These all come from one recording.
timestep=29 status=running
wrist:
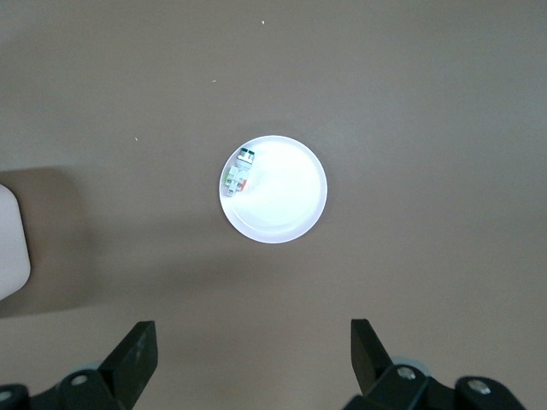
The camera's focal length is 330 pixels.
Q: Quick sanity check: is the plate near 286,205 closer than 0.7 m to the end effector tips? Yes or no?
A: yes
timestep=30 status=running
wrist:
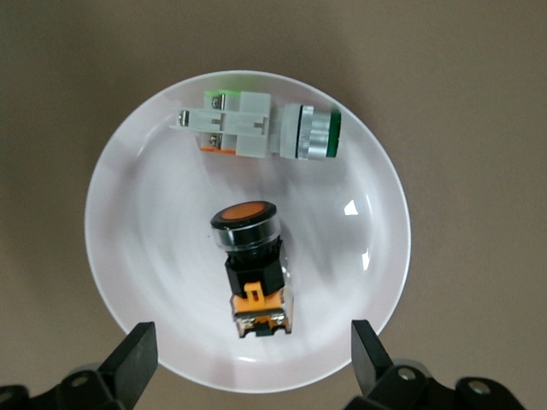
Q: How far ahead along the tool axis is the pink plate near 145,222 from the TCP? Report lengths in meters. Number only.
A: 0.048
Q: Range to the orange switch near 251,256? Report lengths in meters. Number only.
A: 0.163
